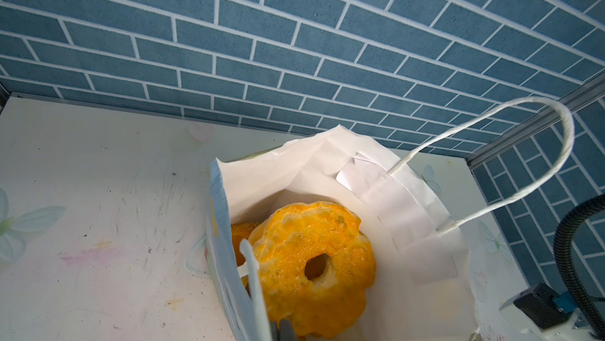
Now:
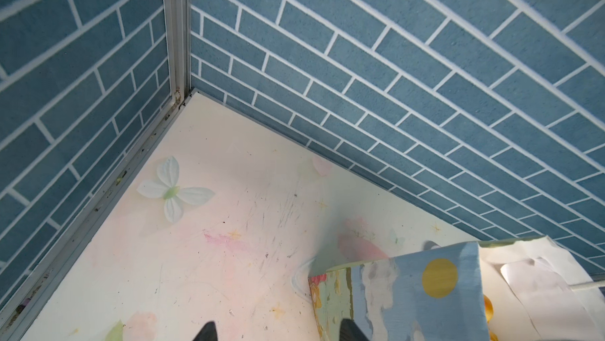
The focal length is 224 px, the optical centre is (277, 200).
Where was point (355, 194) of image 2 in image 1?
[247, 149]
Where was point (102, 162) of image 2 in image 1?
out of view
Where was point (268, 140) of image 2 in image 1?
[127, 124]
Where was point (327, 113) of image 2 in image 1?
[177, 71]
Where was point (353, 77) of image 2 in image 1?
[172, 18]
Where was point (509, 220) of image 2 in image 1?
[404, 119]
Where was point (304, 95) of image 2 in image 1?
[138, 58]
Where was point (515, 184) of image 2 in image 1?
[390, 82]
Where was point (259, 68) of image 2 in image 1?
[66, 42]
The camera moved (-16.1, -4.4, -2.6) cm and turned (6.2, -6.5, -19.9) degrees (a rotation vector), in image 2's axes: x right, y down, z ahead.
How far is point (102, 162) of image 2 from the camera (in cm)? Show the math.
Same point in image 1: out of view, so can't triangulate
Estimated depth ≈ 37.7 cm
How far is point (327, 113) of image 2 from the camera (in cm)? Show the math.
Same point in image 1: (177, 71)
Lens distortion: small, but non-square pixels can throw off triangulation
Estimated depth ≈ 46.7 cm
